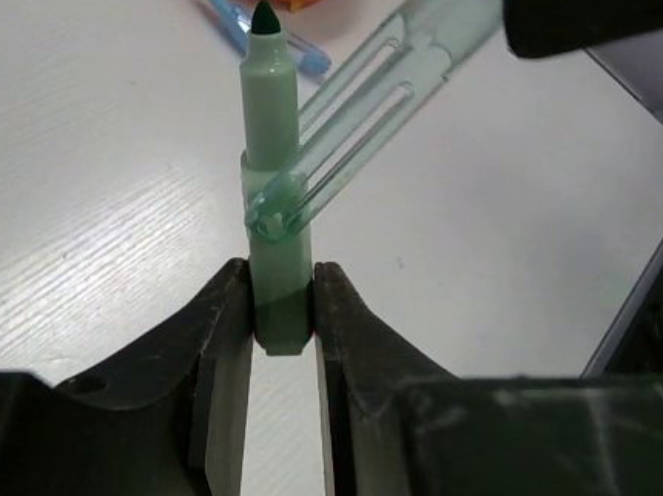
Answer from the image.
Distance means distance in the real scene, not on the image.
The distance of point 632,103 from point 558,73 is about 0.09 meters.
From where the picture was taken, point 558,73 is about 0.58 meters away.
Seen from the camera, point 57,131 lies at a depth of 0.35 meters.
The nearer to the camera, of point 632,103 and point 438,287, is point 438,287.
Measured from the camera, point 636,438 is 0.03 meters away.
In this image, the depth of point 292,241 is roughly 0.13 meters.
